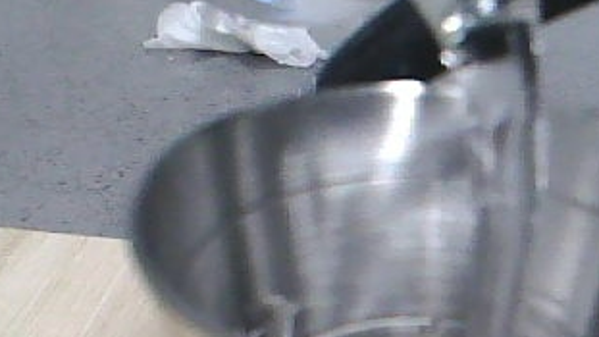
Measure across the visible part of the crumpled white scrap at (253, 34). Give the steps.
Real size ≈ 8.6 cm
Edge pixels: (157, 22), (317, 43)
Size in pixels = √((317 - 157)² + (43 - 22)²) = 161 px
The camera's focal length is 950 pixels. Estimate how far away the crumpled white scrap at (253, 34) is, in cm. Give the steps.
Depth = focal length · real size / size in pixels = 950 · 8.6 / 161 = 50.7 cm
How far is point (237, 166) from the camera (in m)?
0.081
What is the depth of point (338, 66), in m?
0.096
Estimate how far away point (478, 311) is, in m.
0.093
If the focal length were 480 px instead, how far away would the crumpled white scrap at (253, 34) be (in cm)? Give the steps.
Depth = focal length · real size / size in pixels = 480 · 8.6 / 161 = 25.6 cm
